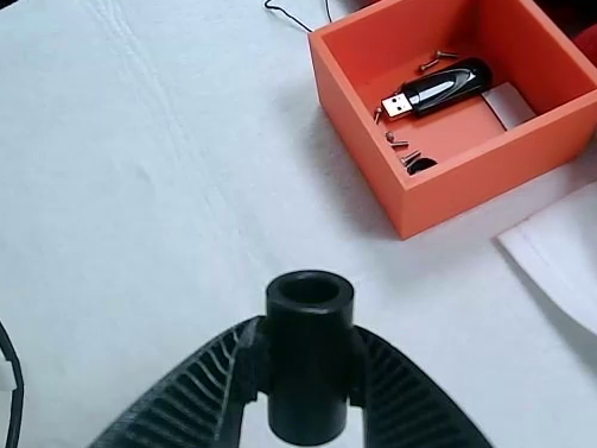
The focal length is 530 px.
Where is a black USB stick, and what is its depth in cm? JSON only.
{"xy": [439, 88], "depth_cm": 28.2}
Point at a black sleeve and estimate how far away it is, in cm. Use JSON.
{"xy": [309, 355], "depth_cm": 12.6}
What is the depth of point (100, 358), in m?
0.261
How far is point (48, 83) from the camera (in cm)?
33.7
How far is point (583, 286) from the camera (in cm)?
24.4
